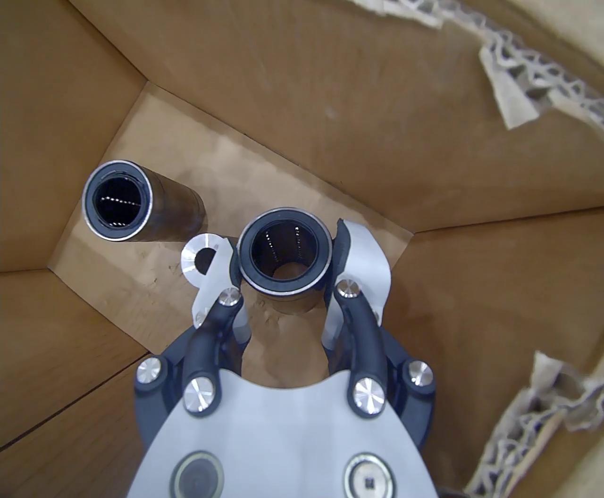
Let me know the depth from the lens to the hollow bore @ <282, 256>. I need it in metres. 0.159 m
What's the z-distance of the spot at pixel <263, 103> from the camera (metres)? 0.124 m
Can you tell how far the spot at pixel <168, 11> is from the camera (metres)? 0.088 m
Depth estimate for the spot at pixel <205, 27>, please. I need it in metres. 0.086 m
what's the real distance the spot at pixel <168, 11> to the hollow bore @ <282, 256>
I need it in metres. 0.139 m
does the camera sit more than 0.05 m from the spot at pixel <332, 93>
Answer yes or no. yes
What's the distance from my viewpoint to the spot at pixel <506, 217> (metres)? 0.090 m
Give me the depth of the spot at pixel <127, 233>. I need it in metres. 0.133 m
